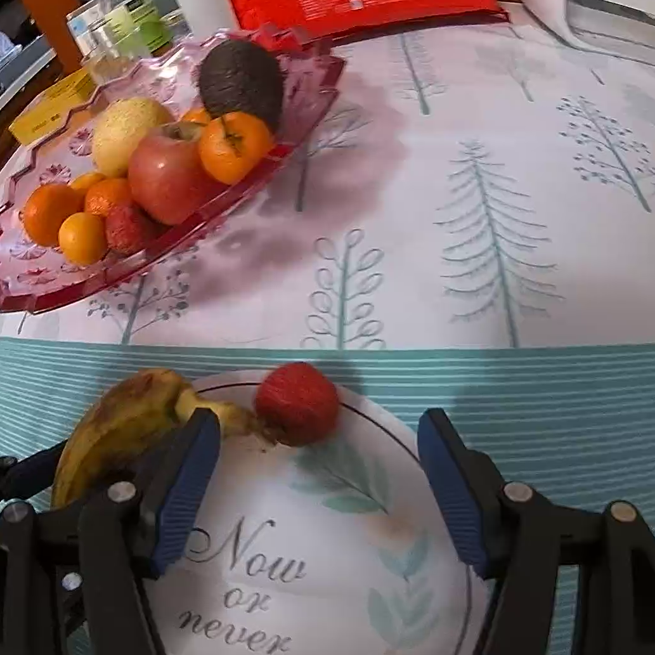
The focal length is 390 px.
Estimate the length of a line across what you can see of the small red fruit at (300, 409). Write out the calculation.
True size ≈ 3.2 cm
Endpoints: (279, 367), (316, 441)
Apparent size = sqrt((316 - 279)^2 + (441 - 367)^2) = 83 px
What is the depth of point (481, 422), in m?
0.147
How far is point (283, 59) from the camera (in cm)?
23.4
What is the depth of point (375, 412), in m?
0.159
